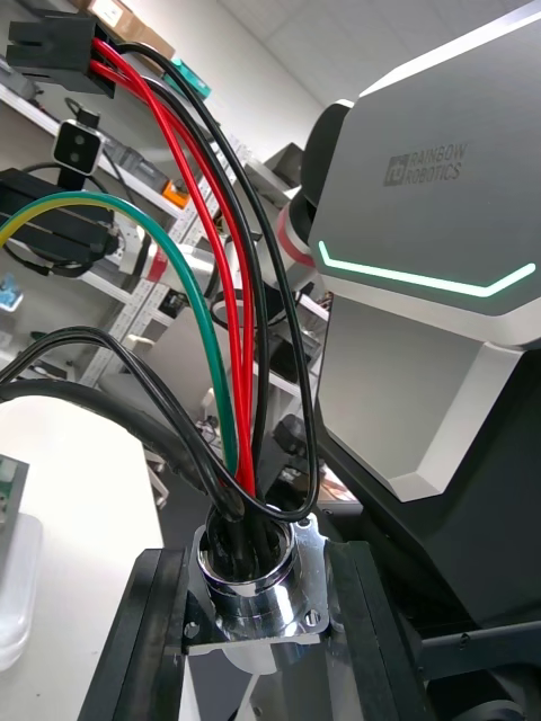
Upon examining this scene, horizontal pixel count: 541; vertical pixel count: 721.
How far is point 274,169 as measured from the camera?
276.0 cm

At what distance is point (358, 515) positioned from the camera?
317 millimetres

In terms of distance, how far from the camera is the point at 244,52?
8.908 feet

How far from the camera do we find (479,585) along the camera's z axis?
20.9 cm

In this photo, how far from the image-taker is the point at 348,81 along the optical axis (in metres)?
2.611

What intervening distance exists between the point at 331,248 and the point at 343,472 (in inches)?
5.90

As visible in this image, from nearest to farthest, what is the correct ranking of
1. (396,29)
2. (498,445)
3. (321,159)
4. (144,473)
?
1. (498,445)
2. (321,159)
3. (144,473)
4. (396,29)

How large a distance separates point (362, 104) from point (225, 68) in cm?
292.9

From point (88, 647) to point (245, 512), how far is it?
1.636ft

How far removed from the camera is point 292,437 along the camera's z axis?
302.0cm

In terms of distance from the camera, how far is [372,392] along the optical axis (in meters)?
0.258

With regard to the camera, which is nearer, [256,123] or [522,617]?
[522,617]

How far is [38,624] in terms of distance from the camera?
46.3 centimetres

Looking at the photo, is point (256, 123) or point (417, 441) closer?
point (417, 441)

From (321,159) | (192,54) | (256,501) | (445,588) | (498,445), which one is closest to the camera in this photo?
(256,501)

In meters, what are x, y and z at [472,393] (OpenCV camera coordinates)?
(0.091, 0.015, 0.194)

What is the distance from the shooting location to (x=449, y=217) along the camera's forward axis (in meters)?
0.204

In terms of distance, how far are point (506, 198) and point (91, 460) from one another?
33.19 inches

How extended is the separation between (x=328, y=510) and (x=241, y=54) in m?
3.122

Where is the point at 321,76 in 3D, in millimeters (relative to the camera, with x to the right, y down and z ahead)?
(339, -1746, 2699)

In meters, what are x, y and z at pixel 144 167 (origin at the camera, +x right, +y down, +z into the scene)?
(-0.712, -1.121, 2.569)

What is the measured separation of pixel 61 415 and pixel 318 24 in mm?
2407
